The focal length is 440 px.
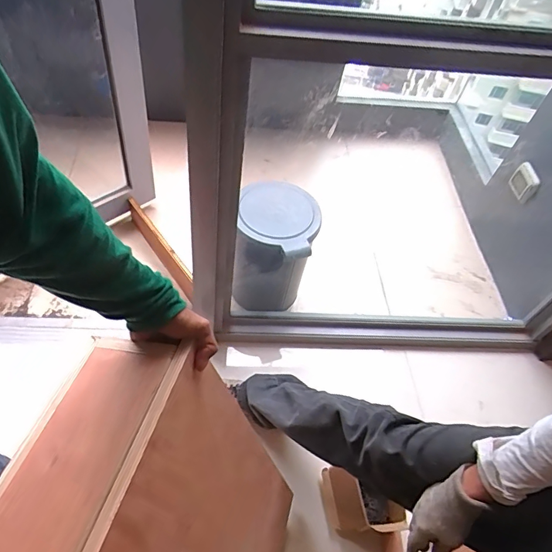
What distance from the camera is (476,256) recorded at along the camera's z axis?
1.580 m

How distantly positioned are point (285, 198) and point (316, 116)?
0.434 metres

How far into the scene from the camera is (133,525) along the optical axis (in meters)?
0.453

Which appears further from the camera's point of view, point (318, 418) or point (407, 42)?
point (318, 418)

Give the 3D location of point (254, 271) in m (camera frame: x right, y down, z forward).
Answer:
(-0.064, -0.012, 1.255)

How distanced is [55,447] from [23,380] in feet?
2.621

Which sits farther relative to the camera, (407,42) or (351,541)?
(351,541)

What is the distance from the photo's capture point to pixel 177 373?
515mm

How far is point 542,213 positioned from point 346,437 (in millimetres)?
801

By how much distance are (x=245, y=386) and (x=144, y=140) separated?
89.5cm

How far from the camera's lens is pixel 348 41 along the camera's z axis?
671 mm

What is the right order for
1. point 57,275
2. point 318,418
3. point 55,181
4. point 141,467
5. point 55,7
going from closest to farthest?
point 55,181 < point 57,275 < point 141,467 < point 318,418 < point 55,7

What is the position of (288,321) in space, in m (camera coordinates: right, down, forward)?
(0.035, 0.134, 1.284)

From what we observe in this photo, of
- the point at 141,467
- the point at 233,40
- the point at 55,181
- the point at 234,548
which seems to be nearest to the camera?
the point at 55,181

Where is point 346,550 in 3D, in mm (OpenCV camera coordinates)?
(156, 617, 977)

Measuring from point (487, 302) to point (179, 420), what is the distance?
1.300 meters

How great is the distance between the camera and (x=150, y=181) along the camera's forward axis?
5.076 feet

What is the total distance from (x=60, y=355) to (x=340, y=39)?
1060 millimetres

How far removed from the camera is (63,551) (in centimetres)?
40.4

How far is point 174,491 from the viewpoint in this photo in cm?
52.4

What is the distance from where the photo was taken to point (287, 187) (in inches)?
48.46

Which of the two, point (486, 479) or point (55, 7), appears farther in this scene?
point (55, 7)

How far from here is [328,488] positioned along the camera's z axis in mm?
1040
